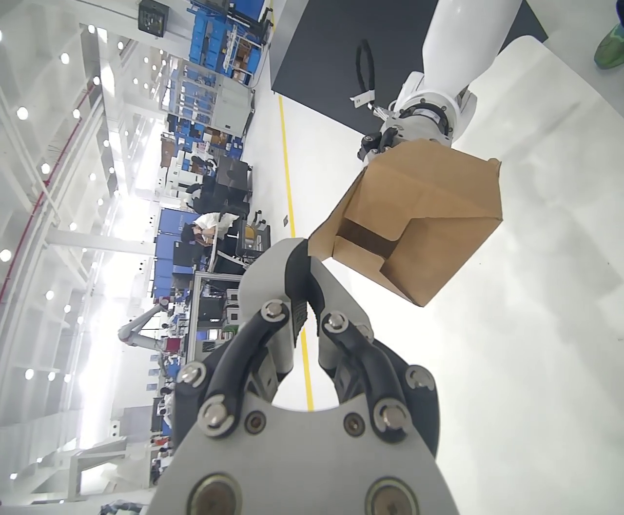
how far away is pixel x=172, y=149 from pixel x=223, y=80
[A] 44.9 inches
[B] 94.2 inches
[B] 94.2 inches
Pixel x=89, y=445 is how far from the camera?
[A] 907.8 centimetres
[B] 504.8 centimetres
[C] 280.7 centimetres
[B] 504.8 centimetres
